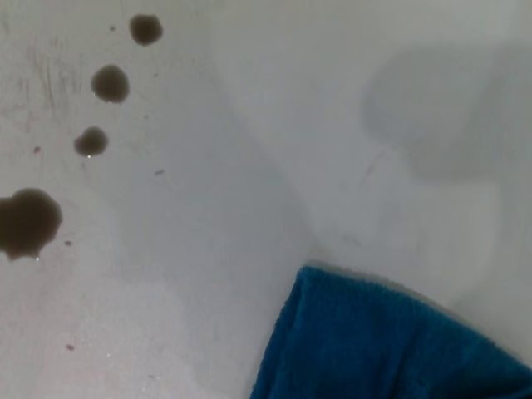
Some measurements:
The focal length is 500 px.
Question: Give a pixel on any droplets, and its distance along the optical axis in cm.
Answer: (109, 84), 20 cm

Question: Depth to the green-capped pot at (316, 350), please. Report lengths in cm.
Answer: Not in this picture.

